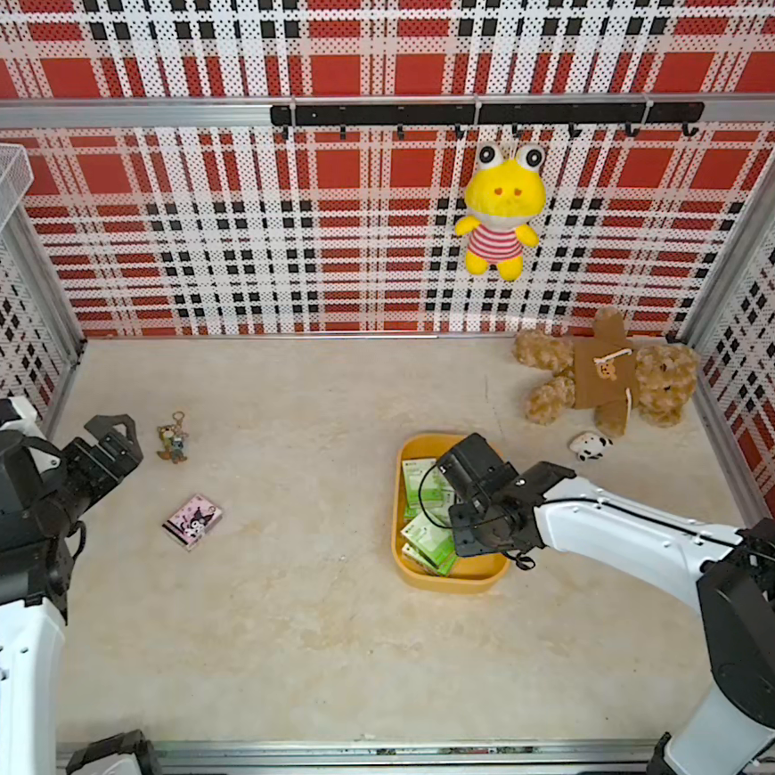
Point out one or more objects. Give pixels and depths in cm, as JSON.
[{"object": "small keychain charm", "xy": [174, 446], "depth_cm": 107.0}, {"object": "pink tissue pack", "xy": [197, 517], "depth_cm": 97.1}]
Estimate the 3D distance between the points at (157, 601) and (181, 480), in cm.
20.5
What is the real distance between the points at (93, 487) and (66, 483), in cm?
3.5
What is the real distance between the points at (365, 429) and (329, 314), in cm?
27.8
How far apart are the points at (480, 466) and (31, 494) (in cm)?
45.3
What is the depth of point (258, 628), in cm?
90.0
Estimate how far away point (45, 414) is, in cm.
118.7
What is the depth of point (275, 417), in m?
1.125
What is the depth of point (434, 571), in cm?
91.9
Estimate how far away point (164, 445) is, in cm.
107.7
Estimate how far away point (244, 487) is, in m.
1.046
